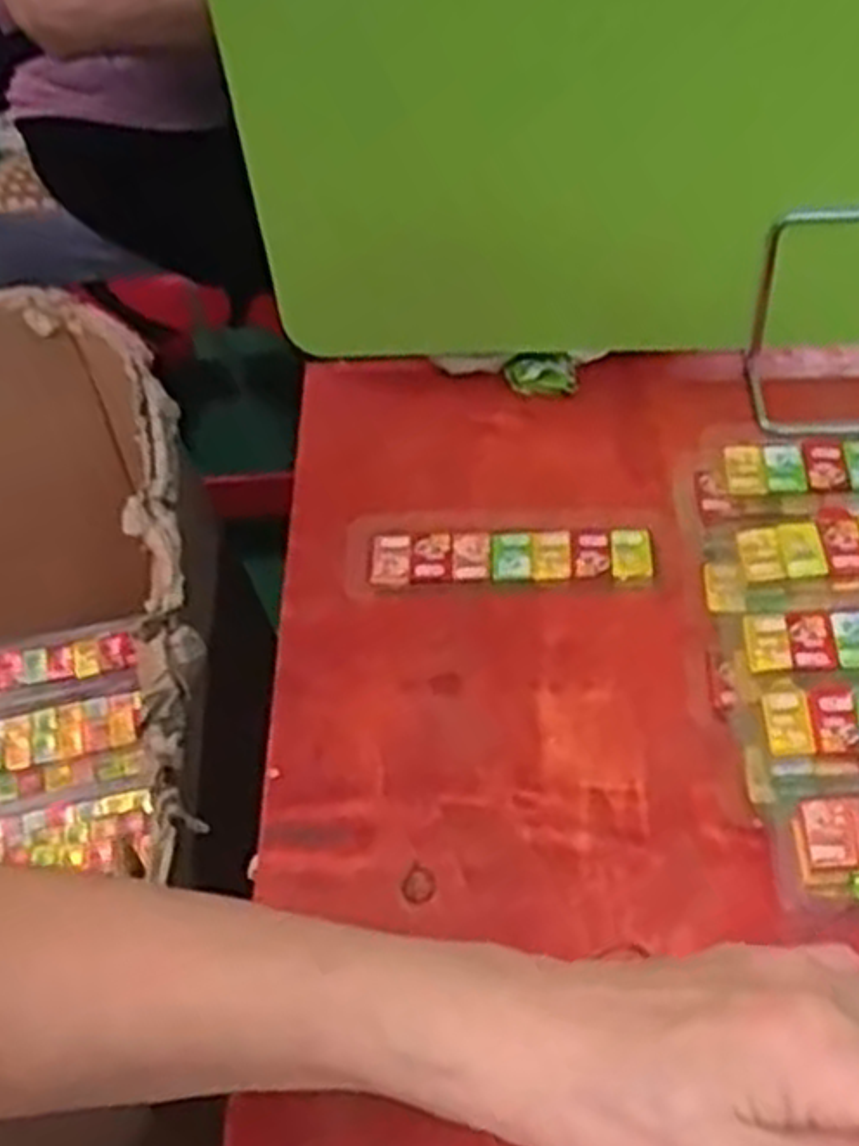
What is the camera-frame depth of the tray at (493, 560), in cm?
53.5
